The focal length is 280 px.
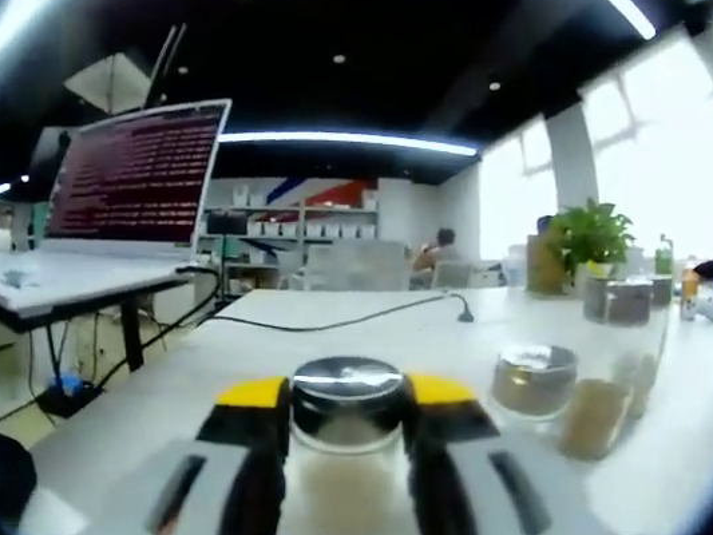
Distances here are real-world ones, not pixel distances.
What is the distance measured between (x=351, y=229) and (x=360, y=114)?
2.327m

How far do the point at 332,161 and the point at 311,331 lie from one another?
16.999 ft

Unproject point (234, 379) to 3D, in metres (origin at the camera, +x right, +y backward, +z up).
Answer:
(-0.129, -0.263, -0.122)

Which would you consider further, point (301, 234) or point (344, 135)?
point (301, 234)

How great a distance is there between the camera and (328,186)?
5.289 metres

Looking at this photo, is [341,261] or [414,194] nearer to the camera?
[341,261]

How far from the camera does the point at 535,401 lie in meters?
0.095

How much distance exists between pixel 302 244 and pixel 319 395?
16.655ft

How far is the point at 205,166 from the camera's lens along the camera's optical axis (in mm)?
303

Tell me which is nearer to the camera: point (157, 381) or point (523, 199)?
point (157, 381)

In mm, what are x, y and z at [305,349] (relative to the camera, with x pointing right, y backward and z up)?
(-72, -386, -119)

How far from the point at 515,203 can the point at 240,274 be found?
4805 millimetres

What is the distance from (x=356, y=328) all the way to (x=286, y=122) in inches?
144.75

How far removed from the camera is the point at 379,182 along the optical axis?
17.705 ft

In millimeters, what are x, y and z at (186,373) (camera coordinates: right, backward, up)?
(-187, -253, -121)

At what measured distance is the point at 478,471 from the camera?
5.2cm

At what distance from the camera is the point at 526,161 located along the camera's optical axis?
9.999ft

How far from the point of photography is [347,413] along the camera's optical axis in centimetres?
9.2

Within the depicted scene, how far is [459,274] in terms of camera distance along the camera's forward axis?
8.299ft

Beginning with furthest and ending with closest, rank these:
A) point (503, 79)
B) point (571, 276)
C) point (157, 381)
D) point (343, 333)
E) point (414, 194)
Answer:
point (414, 194) → point (503, 79) → point (571, 276) → point (343, 333) → point (157, 381)

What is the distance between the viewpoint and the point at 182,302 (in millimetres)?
2813

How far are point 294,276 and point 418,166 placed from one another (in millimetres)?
3837

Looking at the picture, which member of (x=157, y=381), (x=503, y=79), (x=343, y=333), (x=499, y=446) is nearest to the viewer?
(x=499, y=446)
